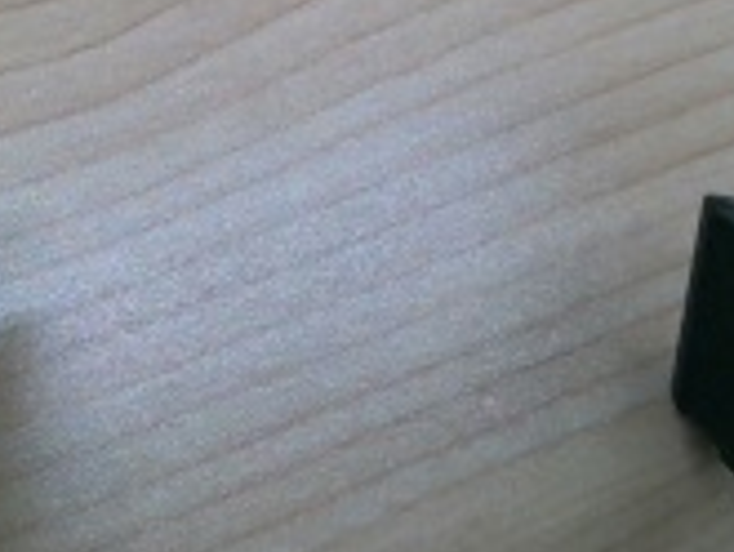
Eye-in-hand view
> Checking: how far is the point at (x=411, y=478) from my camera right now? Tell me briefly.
Close to 127 mm.
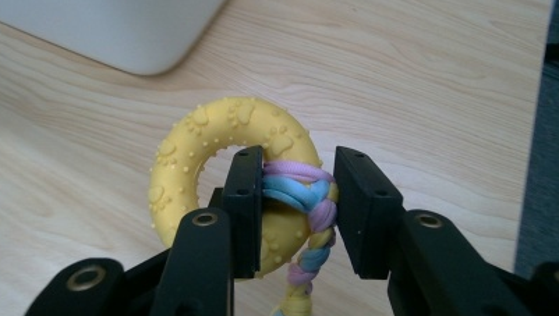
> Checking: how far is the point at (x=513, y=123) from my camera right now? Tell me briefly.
Close to 225 mm.
